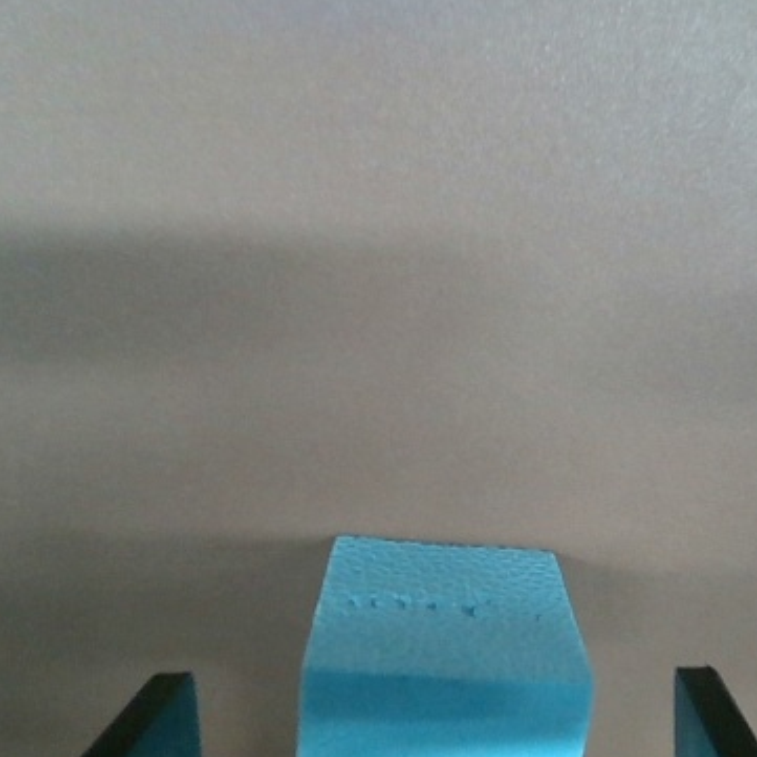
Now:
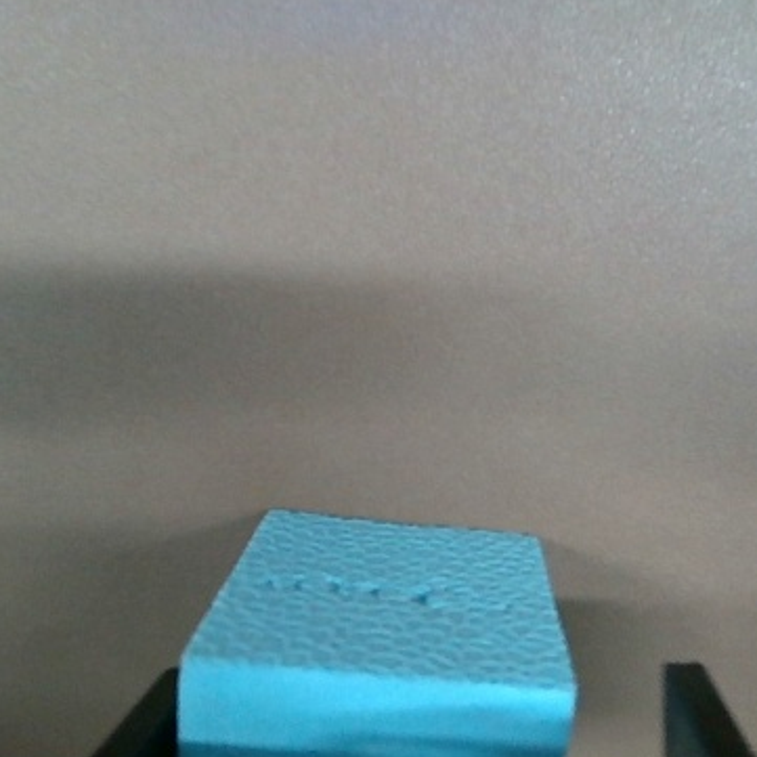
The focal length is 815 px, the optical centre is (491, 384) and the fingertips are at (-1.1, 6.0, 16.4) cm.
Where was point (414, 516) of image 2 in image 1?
[451, 534]
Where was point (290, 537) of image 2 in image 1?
[359, 561]
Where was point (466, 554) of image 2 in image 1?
[499, 571]
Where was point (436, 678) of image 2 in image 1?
[489, 675]
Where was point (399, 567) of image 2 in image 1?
[448, 584]
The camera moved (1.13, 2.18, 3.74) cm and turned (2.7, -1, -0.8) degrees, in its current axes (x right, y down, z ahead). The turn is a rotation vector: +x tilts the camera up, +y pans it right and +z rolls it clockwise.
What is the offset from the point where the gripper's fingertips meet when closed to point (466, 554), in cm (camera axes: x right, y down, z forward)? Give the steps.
In image 1: (499, 571)
Lens distortion: small
With the camera's turn undone = (499, 571) rotated by (-2.7, 1, 0.8) degrees = (510, 612)
Parallax in y = 612 - 554 = 58 px
Pixels from centre = 612 - 384 = 228 px
Depth = (focal length * move down - pixels from centre * move ahead) / parallax = (815 * 2.18 - 228 * 3.74) / 58 = (1776.7 - 852.72) / 58 = 923.98 / 58 = 15.9 cm
Right of the camera = (x - centre x) * depth / focal length = (466 - 491) * 15.9 / 815 = -0.5 cm
Down from the camera = (y - centre y) * depth / focal length = (554 - 384) * 15.9 / 815 = 3.3 cm
Offset = (right, down, depth) - fingertips = (-0.5, 3.3, 15.9) - (-1.1, 6.0, 16.4) = (0.6, -2.7, -0.5) cm
Between the fingers? no
